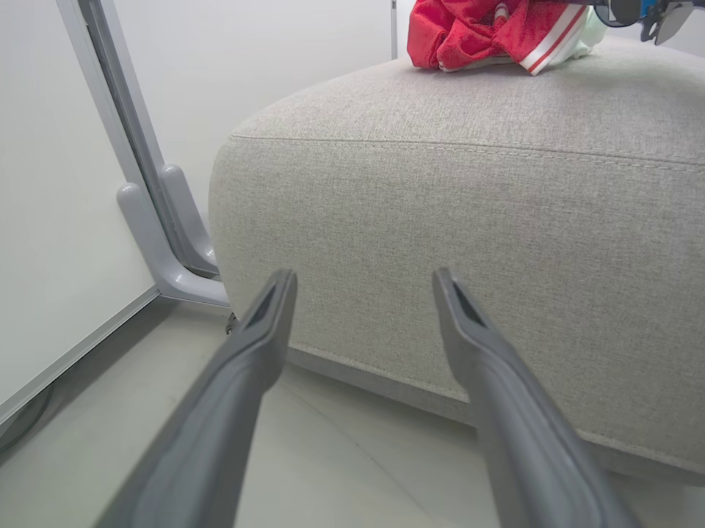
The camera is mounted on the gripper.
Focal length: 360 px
> What's the range from the camera to the point at (425,380) (metres)?
0.330 metres
> is the point at (194,292) further away than 1 metre from cam
no
> What distance separates the point at (567,71) from the camera (metres)?
0.266 metres
> Depth reading at the point at (438,222) (metres)?
0.244 metres
> Measure the straight-line distance from the point at (438,222) to the point at (567,71). Measure in metres.
0.168 metres
> checking depth order, the point at (102,80) or the point at (409,273) nearer the camera?
the point at (409,273)
